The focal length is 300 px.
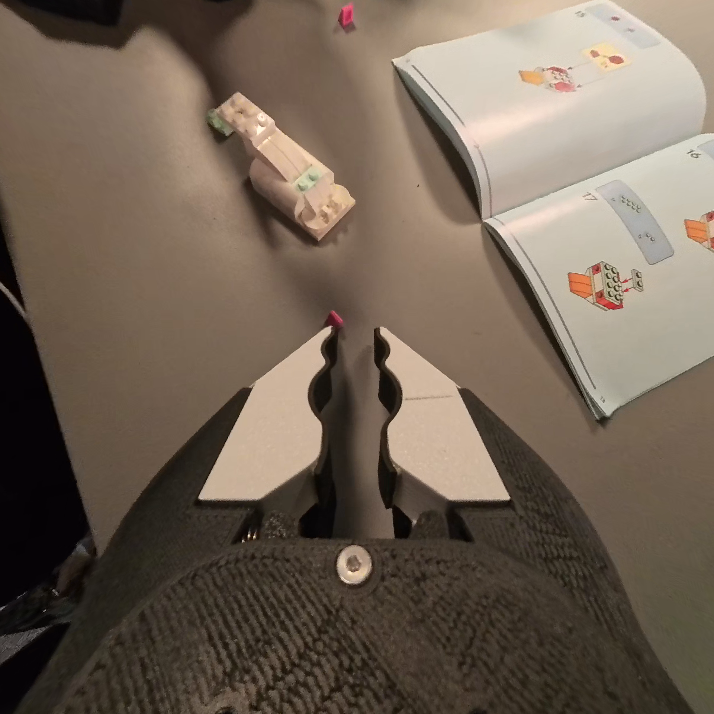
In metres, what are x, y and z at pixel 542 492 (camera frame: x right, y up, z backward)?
(0.040, -0.029, -0.065)

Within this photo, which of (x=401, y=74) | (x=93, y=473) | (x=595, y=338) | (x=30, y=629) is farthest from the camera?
(x=30, y=629)

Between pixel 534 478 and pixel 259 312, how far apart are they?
137 millimetres

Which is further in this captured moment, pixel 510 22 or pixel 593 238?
pixel 510 22

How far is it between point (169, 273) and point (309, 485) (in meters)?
0.143

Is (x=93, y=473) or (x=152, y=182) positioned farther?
(x=152, y=182)

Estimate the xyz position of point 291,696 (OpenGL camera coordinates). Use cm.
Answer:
(-0.8, -4.3, -3.8)

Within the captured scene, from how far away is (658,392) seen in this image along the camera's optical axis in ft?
0.538

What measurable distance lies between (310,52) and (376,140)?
7.3 centimetres

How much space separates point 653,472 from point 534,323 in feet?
0.319

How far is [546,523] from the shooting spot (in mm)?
60

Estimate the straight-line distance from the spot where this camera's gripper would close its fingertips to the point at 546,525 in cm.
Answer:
11.2

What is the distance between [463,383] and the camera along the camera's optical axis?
157 millimetres

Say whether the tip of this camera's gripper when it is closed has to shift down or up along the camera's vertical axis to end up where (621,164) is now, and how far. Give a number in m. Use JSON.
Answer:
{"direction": "up", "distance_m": 0.109}

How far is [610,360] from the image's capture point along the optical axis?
16.2 centimetres

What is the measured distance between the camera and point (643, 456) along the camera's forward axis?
15.7 cm

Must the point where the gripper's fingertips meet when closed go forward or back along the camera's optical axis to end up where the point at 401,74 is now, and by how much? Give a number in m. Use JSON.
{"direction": "forward", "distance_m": 0.034}

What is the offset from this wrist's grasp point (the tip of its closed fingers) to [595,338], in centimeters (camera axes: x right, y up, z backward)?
(12.9, -0.3, -0.9)

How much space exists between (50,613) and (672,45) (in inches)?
22.86

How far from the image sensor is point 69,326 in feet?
0.484

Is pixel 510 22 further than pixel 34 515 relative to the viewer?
Yes

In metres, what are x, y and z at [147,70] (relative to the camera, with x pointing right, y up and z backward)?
(-0.124, 0.170, -0.177)

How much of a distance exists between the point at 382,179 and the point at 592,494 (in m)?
0.204

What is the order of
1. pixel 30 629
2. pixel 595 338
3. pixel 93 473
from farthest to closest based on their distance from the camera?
pixel 30 629 → pixel 595 338 → pixel 93 473

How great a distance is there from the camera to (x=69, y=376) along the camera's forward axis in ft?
0.469

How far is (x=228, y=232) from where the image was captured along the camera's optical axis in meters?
0.163

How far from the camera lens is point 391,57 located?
0.193m
